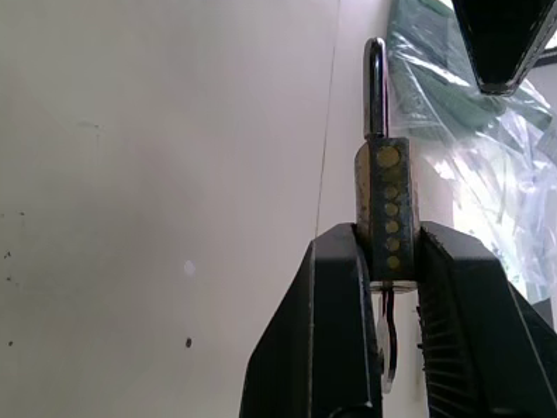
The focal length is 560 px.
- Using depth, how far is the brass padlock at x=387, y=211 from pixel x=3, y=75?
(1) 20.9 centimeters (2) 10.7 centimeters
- (2)
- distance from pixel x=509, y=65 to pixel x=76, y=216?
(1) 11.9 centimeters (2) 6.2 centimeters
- (1)
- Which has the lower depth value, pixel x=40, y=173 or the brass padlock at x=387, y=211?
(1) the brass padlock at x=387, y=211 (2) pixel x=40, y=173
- (1)
